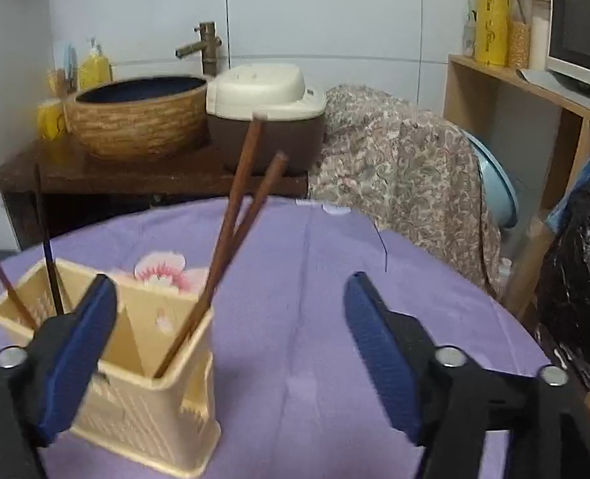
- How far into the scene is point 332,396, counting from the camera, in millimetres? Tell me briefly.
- From where the picture was taken, point 332,396 is about 349 mm away.
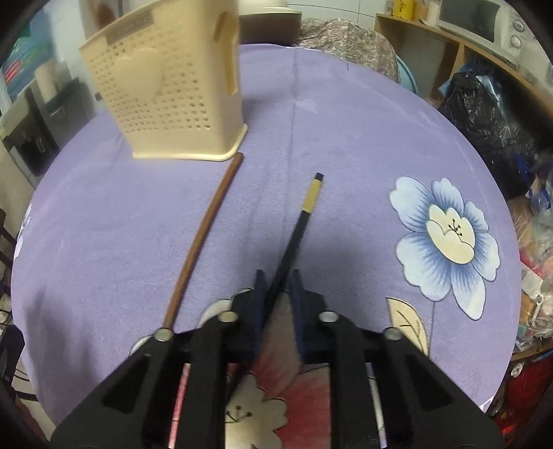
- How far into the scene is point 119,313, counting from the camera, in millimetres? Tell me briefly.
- From where the picture was taken, point 119,313 is about 113 mm away.
